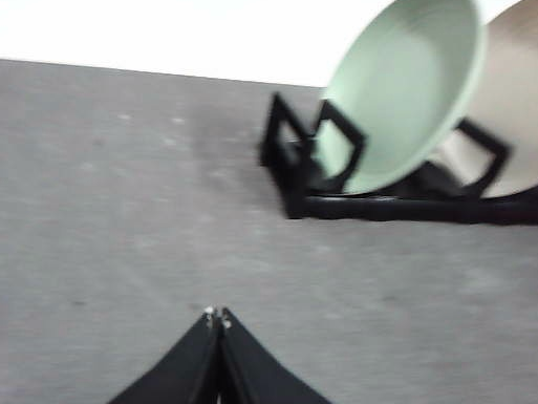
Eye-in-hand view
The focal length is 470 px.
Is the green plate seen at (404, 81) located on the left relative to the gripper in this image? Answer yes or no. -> no
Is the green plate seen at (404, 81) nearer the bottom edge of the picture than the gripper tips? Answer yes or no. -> no
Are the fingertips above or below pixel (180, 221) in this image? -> below
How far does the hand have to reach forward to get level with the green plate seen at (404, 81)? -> approx. 36.0cm
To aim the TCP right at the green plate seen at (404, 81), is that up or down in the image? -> up
